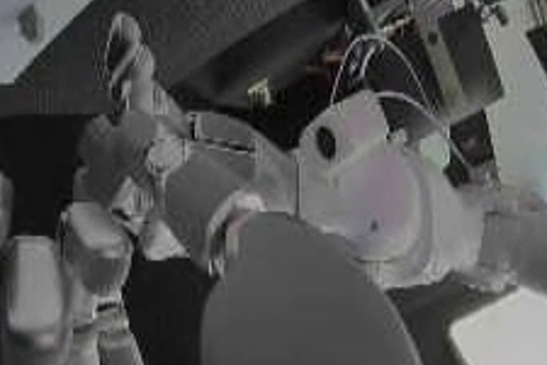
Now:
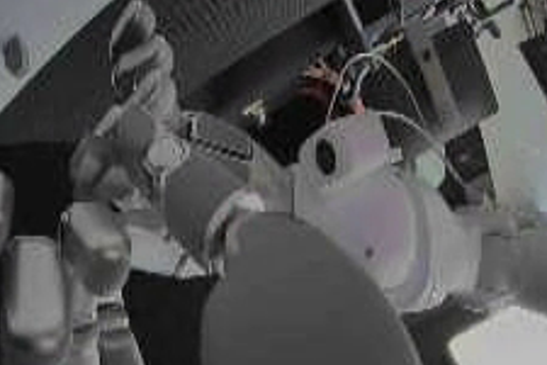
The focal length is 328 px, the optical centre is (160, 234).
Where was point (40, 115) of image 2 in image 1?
[51, 85]
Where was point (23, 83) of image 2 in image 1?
[38, 51]
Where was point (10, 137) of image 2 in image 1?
[24, 107]
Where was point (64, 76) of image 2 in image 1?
[76, 46]
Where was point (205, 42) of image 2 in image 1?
[214, 17]
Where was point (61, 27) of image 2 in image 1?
out of view
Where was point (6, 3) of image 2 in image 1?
out of view
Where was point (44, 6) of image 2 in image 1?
out of view
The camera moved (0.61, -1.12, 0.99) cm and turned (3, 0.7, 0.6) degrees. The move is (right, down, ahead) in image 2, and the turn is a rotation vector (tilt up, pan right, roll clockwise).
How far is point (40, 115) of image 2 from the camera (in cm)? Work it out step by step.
Same point in image 1: (51, 85)
Lens distortion: too large to triangulate
Depth by eye: about 40.9 cm
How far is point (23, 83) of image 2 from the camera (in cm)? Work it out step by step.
Same point in image 1: (38, 51)
Lens distortion: too large to triangulate
Depth by eye: about 31.2 cm
